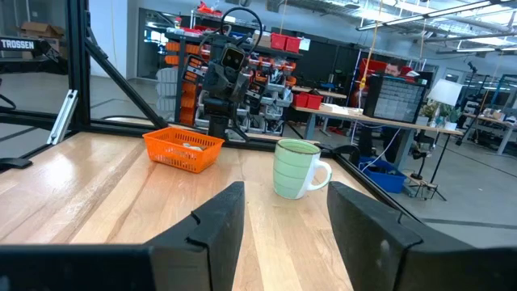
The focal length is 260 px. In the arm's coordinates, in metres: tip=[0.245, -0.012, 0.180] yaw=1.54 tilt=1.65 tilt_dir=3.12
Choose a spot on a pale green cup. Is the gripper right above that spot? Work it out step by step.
Pale green cup: pixel (296, 153)
Going straight down, the gripper lands: below the image
Gap right in the image ≈ 0.071 m
Gap up in the image ≈ 0.352 m
Image right, in the arm's axes = (cos(yaw), sin(yaw)) = (cos(1.54), sin(1.54)) = (0.031, 1.000)
Image up, in the arm's axes = (-sin(yaw), cos(yaw)) = (-1.000, 0.031)
Move = gap right · image right + gap up · image up = 0.071 · (0.031, 1.000) + 0.352 · (-1.000, 0.031) = (-0.350, 0.082) m
Target = tip + move = (0.245, -0.012) + (-0.350, 0.082) = (-0.105, 0.070) m
Length of the move = √((-0.350)² + 0.082²) = 0.359 m
Lined up (within 0.02 m)? 0.359 ≥ 0.02, so no
